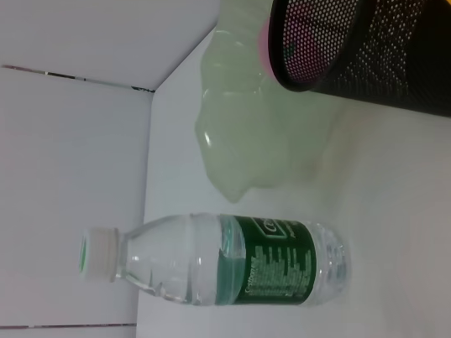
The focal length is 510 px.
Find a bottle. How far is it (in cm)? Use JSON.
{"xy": [196, 259], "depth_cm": 31.4}
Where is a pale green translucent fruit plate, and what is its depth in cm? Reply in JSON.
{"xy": [262, 132], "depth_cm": 47.1}
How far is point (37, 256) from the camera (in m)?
0.797
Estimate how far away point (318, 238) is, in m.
0.351
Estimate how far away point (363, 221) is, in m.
0.345
